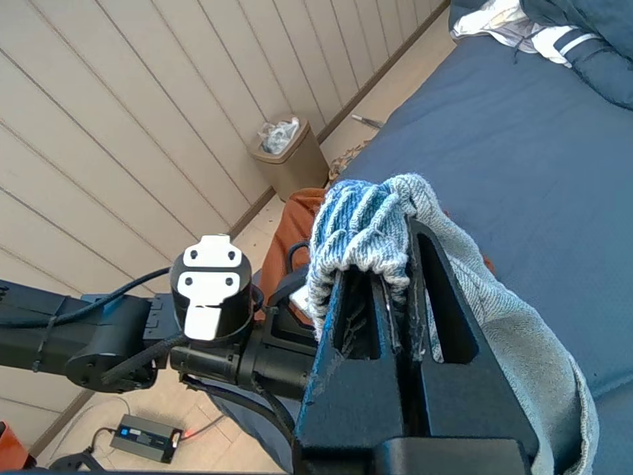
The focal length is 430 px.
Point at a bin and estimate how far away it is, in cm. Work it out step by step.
Position in the image: (293, 170)
Edge pixels: (263, 174), (319, 147)
Size in pixels = sqrt((319 - 263)^2 + (174 - 147)^2) = 62 px
Real size ≈ 25.6 cm
Distance = focal length * real size / size in pixels = 430 * 25.6 / 62 = 177.5 cm
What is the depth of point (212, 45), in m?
1.43
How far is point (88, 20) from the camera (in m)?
1.12
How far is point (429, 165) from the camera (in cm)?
95.6
